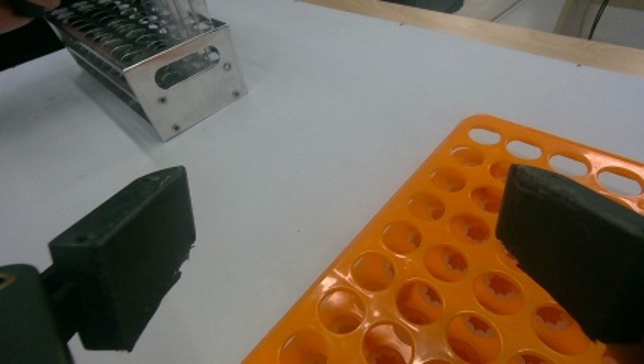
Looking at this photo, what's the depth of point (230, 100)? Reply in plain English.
33.8 centimetres or so.
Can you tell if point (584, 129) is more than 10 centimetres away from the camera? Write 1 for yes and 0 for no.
1
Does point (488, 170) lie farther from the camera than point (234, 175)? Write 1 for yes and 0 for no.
0
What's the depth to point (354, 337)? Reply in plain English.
Estimated at 12.6 centimetres.
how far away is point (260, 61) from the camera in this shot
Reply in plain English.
The camera is 39.6 centimetres from point (260, 61).
